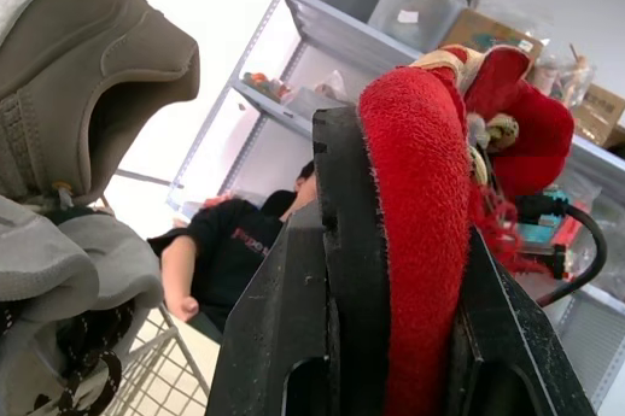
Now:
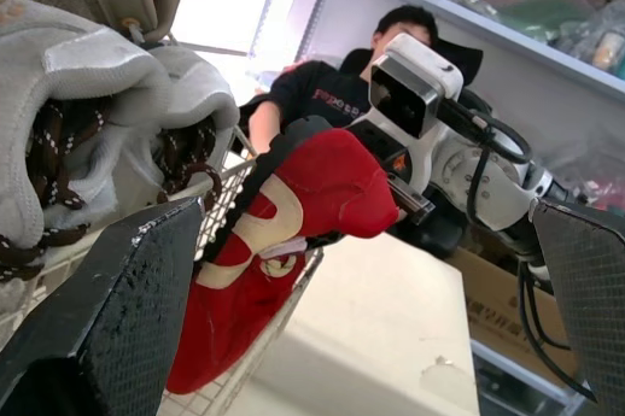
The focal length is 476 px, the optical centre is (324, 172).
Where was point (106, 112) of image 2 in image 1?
[18, 310]
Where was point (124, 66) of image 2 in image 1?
[52, 270]
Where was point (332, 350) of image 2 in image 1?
out of view
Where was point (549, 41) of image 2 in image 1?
hidden
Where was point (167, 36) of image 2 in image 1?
[98, 200]
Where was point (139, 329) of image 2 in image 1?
on the gripper
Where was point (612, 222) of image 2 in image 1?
on the gripper
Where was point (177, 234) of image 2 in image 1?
on the gripper
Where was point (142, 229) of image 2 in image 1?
on the gripper
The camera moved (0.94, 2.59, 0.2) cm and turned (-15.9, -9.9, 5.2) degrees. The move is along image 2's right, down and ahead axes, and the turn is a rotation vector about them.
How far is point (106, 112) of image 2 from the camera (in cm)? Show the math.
Same point in image 1: (18, 310)
Lens distortion: small
Without the rotation = (18, 310) rotated by (15.9, 9.9, -5.2) degrees = (140, 189)
Shift in y = 189 - 112 = 77 px
Pixels from centre = 189 - 172 = 17 px
Depth = (focal length * move down - pixels from centre * move ahead) / shift = (476 * 2.59 - 17 * 0.2) / 77 = (1232.84 - 3.4) / 77 = 1229.44 / 77 = 16.0 cm
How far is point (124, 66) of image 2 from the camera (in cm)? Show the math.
Same point in image 1: (52, 270)
Lens distortion: small
Without the rotation = (52, 270) rotated by (15.9, 9.9, -5.2) degrees = (160, 152)
Shift in y = 152 - 66 = 86 px
Pixels from centre = 152 - 172 = -20 px
Depth = (focal length * move down - pixels from centre * move ahead) / shift = (476 * 2.59 - (-20) * 0.2) / 86 = (1232.84 - (-4)) / 86 = 1236.84 / 86 = 14.4 cm
